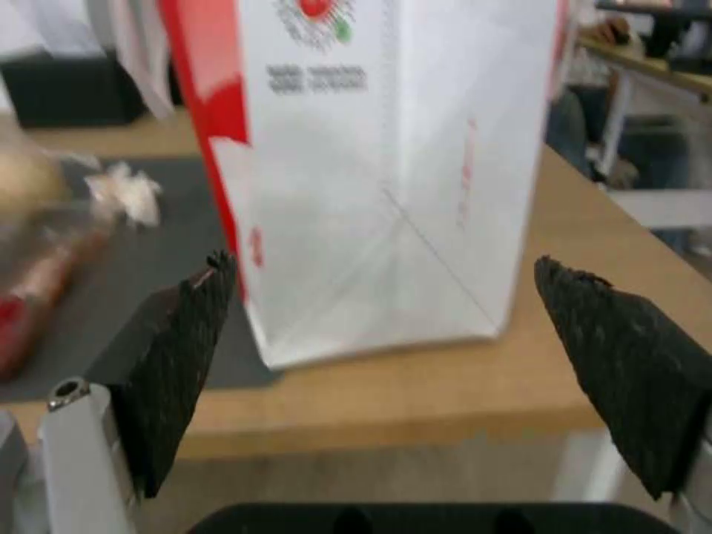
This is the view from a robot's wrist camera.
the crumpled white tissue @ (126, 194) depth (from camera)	44.1cm
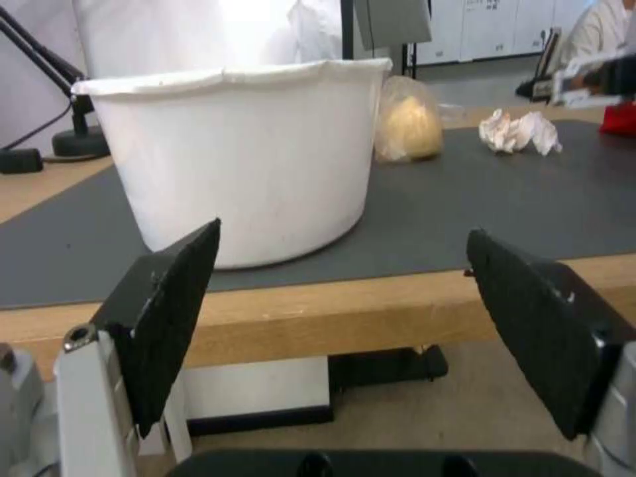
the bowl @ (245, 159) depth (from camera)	18.2cm
